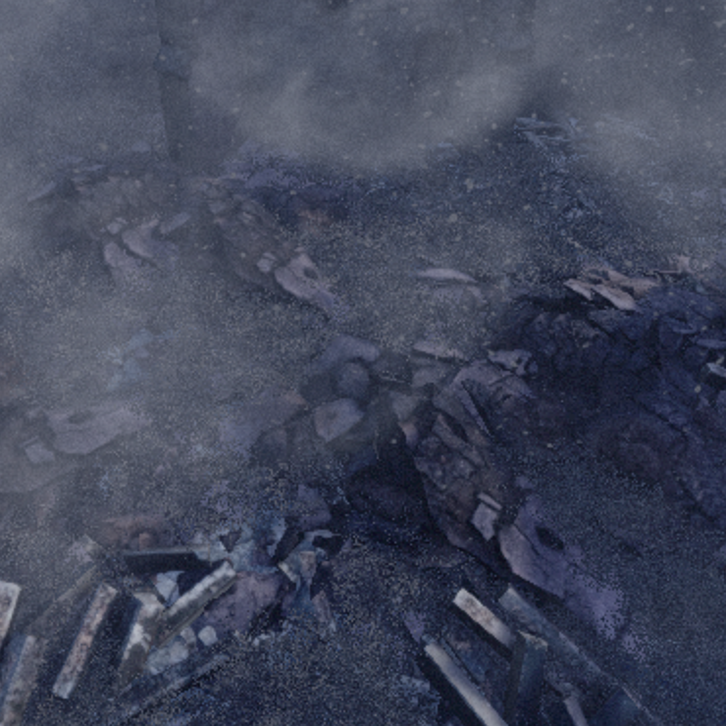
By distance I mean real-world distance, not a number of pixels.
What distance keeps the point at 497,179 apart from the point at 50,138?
26.9 ft

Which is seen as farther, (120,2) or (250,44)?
(120,2)

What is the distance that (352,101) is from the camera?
11.2 m

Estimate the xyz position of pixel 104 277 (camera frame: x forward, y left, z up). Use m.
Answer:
(8.24, 3.59, 1.19)

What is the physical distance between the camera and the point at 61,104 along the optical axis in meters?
11.3

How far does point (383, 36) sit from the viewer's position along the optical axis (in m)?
10.4

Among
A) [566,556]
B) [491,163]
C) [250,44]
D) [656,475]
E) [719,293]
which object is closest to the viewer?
[566,556]

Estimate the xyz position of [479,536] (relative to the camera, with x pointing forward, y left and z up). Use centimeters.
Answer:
(620, -102, -155)

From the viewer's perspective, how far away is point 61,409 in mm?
6928

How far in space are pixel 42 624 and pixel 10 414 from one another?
2.50m

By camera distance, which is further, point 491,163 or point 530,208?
point 491,163

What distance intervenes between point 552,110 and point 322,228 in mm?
6047

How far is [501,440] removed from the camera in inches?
280

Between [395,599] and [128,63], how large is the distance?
11.1 metres

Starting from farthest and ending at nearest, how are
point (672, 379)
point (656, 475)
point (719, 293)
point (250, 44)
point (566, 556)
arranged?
point (250, 44), point (719, 293), point (672, 379), point (656, 475), point (566, 556)

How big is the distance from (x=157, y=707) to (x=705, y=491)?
5.47m

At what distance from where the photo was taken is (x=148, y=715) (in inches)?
212

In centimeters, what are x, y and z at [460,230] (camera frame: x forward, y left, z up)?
(948, -140, 202)

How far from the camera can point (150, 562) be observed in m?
6.05

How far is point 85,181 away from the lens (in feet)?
30.4

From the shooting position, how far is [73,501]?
252 inches

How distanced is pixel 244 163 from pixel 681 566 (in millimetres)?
8408

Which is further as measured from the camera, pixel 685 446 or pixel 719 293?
pixel 719 293
